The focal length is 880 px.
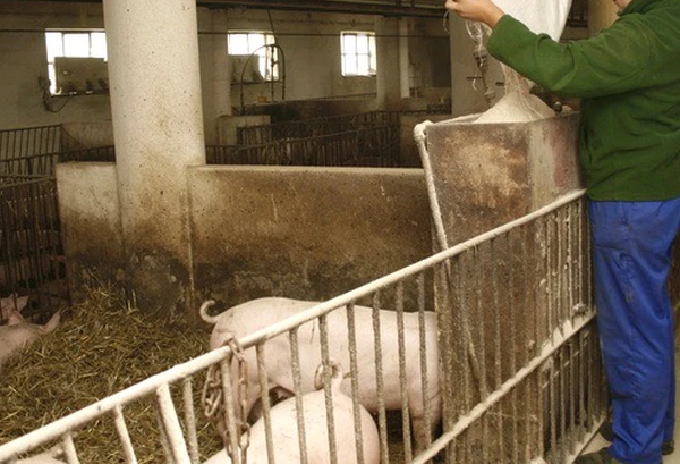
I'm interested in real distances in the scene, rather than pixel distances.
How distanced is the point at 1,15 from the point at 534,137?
453 inches

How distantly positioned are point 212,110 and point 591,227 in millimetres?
11657

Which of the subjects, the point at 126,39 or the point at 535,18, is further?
the point at 126,39

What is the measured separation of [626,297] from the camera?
3429 millimetres

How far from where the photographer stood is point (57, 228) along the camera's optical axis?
7.15 m

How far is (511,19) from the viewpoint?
3.07m

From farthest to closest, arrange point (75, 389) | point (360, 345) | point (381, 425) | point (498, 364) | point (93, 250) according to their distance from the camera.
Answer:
point (93, 250) > point (75, 389) > point (360, 345) > point (498, 364) > point (381, 425)

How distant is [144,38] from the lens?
522cm

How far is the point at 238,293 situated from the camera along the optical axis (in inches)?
195

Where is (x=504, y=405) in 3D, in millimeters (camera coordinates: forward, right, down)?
(3444, 649, 682)

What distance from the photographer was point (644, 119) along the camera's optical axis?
11.1 feet

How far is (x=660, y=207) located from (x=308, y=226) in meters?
1.88

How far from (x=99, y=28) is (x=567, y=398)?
12189mm

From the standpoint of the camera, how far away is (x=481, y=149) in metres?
3.34

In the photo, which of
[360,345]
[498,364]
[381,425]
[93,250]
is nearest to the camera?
[381,425]

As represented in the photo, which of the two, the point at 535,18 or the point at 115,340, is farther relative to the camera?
the point at 115,340

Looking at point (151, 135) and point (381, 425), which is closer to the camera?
point (381, 425)

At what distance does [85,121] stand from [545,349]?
1156cm

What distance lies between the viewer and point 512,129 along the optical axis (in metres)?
3.23

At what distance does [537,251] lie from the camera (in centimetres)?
328

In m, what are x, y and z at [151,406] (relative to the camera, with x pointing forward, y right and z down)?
(4.22, -0.89, 0.83)

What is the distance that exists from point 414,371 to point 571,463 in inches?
30.3

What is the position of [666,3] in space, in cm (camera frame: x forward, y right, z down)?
(331, 126, -87)
